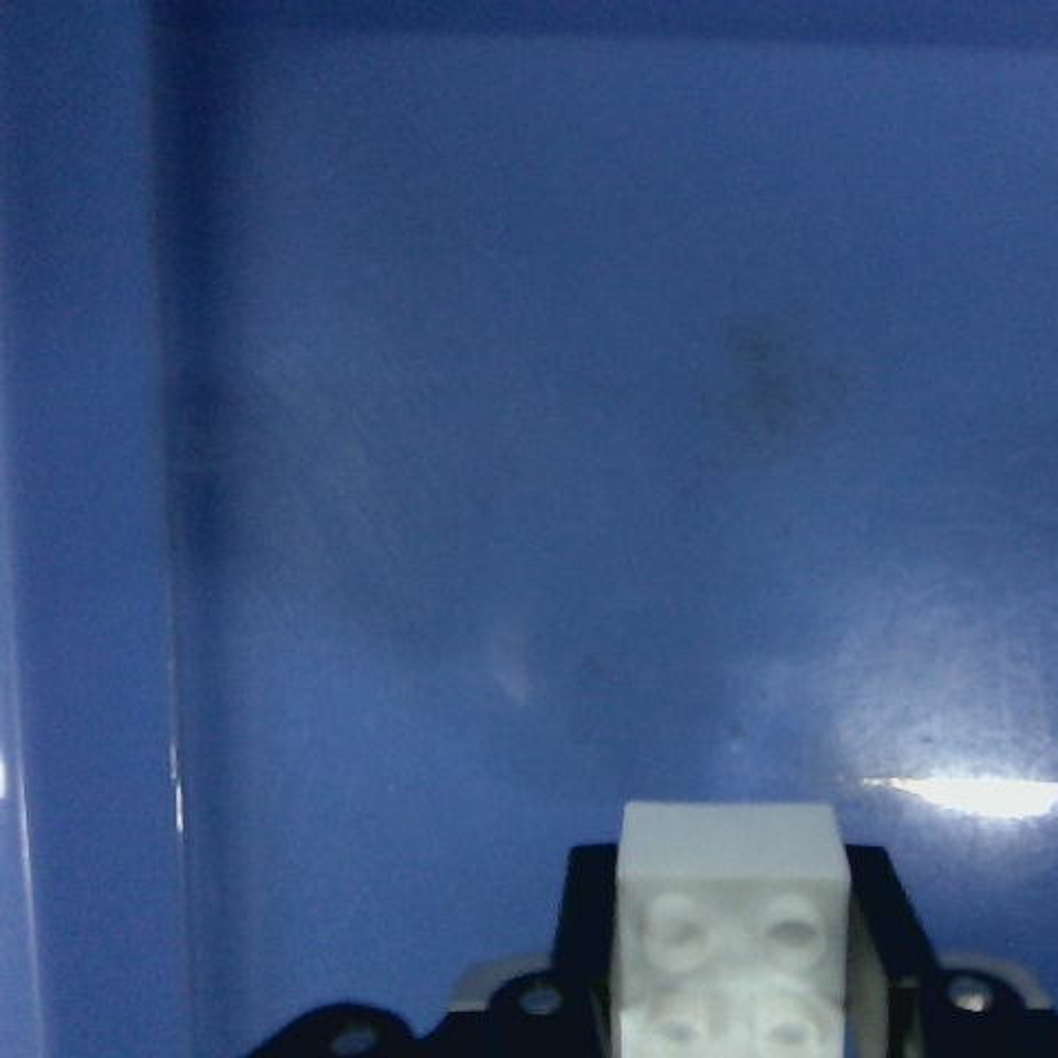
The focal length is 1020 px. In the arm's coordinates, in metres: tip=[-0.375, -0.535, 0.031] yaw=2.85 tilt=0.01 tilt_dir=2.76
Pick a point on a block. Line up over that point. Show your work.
Block: pixel (732, 891)
Going straight down, the gripper lands at: (737, 899)
Error right in the picture ~ -0.003 m
Error up in the picture ~ 0.014 m
Picture right, in the arm's axes = (cos(yaw), sin(yaw)) = (cos(2.85), sin(2.85)) = (-0.958, 0.287)
Picture up, in the arm's axes = (-sin(yaw), cos(yaw)) = (-0.287, -0.958)
Move = error right * picture right + error up * picture up = -0.003 * (-0.958, 0.287) + 0.014 * (-0.287, -0.958) = (-0.001, -0.014) m
Target = tip + move = (-0.375, -0.535) + (-0.001, -0.014) = (-0.376, -0.549) m
Length of the move = sqrt((-0.001)**2 + (-0.014)**2) = 0.014 m
Lined up before moving (within 0.02 m)? 0.014 < 0.02, so yes
